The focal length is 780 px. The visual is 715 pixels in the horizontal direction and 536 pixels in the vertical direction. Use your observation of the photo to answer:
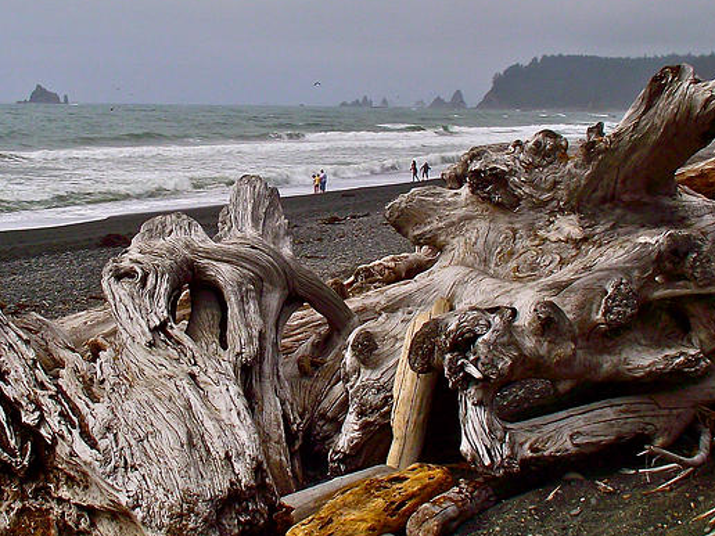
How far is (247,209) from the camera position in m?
5.41

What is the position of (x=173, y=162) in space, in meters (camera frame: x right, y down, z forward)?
(-6.81, -3.90, 28.97)

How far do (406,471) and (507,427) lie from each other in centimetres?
49

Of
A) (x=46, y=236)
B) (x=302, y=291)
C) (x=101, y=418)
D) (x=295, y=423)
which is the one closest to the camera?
(x=101, y=418)

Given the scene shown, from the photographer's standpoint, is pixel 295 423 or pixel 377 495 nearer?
pixel 377 495

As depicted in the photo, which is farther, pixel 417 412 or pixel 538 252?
pixel 538 252

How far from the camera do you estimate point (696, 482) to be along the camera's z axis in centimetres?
320

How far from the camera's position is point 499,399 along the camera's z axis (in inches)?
163

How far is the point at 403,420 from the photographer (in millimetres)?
3660

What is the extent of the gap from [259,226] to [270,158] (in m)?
27.2

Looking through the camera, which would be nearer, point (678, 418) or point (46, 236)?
point (678, 418)

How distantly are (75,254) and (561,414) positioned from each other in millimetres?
10034

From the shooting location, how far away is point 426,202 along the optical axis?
534 cm

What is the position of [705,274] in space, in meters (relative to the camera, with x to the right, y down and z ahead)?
(1.64, 0.03, 3.70)

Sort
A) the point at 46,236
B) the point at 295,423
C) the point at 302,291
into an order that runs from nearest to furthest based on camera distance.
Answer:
1. the point at 295,423
2. the point at 302,291
3. the point at 46,236

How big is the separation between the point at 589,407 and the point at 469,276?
1.44 meters

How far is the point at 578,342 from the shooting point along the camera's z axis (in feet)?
12.0

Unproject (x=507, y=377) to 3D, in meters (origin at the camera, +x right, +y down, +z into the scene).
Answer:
(0.64, 0.47, 3.33)

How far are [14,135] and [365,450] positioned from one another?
40015mm

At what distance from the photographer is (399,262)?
6035 millimetres

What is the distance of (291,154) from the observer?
35.1m

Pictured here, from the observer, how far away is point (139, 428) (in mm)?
3217

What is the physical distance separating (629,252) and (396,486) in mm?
1687
